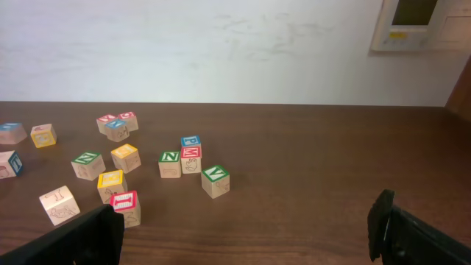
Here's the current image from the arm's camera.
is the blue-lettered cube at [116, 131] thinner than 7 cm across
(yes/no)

Yes

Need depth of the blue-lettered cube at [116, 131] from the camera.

44.7 cm

